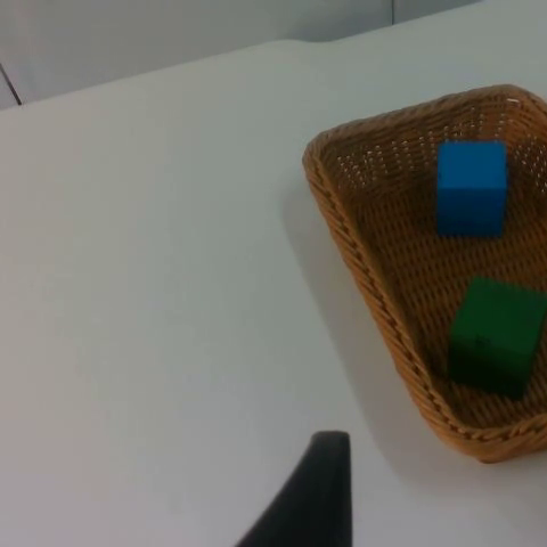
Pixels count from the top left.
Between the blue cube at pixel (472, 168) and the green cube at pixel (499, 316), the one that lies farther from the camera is the blue cube.
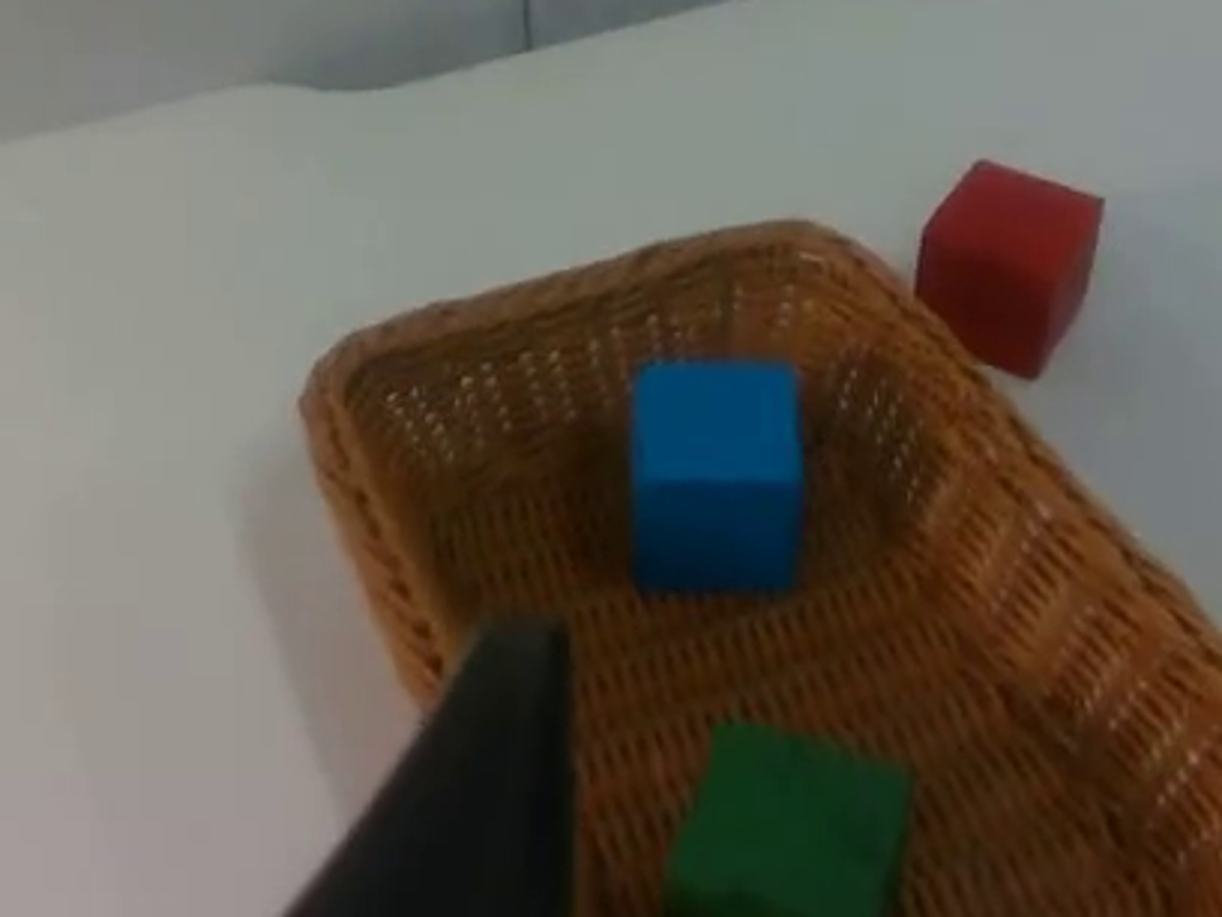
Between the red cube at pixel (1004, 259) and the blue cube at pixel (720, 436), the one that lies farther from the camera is the red cube.
